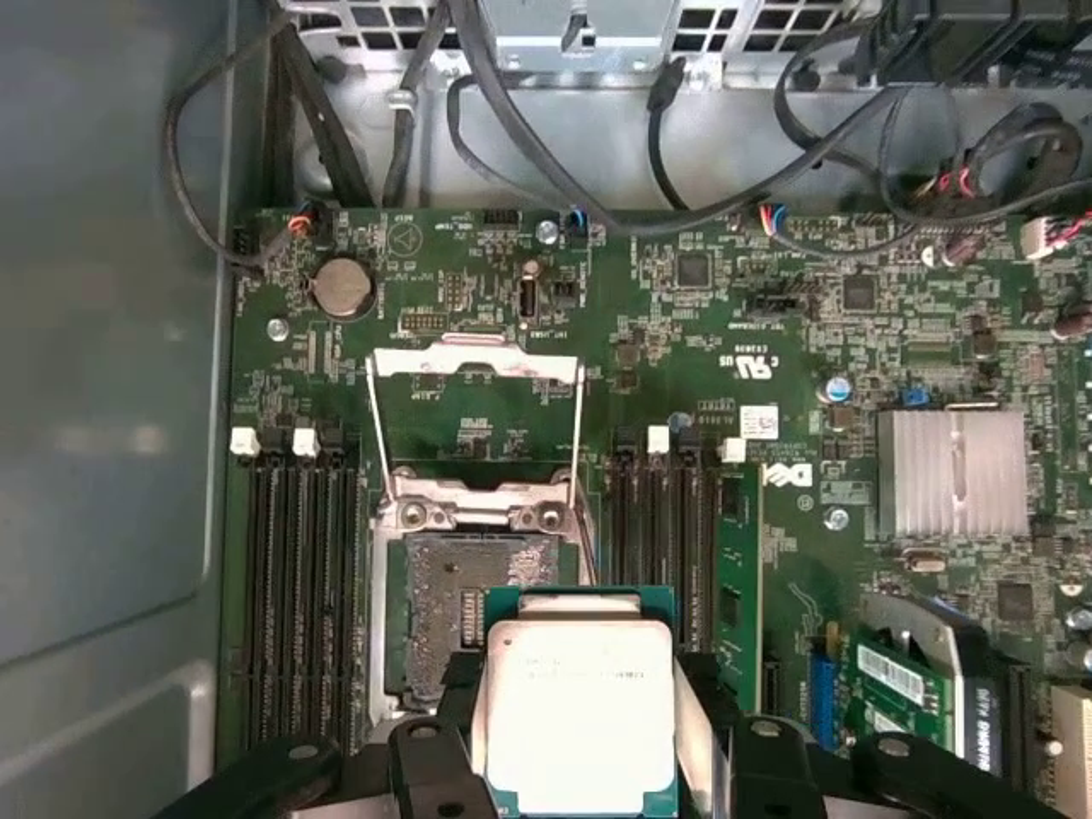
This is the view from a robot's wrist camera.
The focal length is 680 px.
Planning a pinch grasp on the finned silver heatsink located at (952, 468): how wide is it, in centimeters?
4.6cm.
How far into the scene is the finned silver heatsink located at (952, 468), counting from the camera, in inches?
8.7in.
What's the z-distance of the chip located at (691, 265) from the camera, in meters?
0.237m.
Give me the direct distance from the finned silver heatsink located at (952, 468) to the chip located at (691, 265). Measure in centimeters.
10.9cm.
